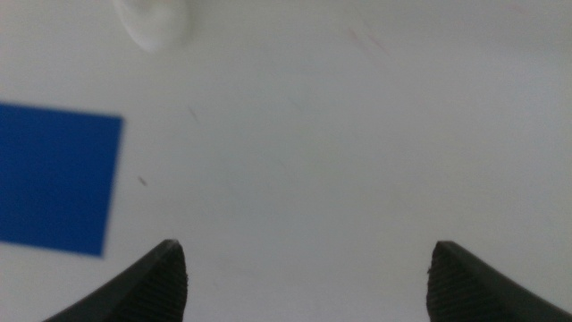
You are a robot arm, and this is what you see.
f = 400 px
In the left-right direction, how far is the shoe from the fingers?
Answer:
10.9 centimetres left
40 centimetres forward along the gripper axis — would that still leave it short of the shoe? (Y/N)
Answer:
N
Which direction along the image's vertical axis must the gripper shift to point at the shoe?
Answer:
up
